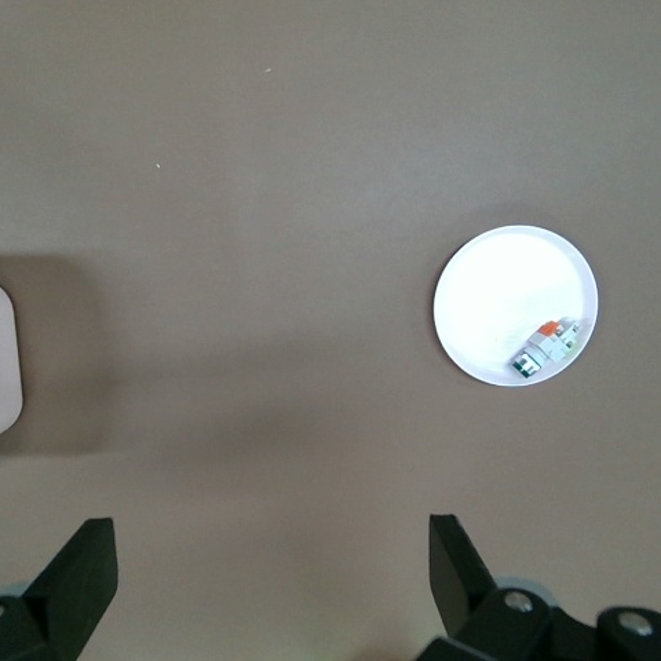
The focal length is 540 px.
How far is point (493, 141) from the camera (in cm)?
60.0
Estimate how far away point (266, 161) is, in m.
0.62
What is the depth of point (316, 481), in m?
0.67
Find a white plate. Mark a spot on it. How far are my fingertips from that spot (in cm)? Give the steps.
Where the fingertips would meet: pixel (272, 526), depth: about 16.4 cm
White plate: pixel (517, 278), depth: about 61.4 cm
Ahead = object depth - fingertip depth = 61.4 - 16.4 = 45.0 cm
Right of the fingertips: about 25.3 cm
Down from the fingertips: about -12.2 cm
Straight-line distance = sqrt(ahead^2 + right^2 + down^2) = sqrt(45.0^2 + 25.3^2 + (-12.2)^2) = 53.0 cm
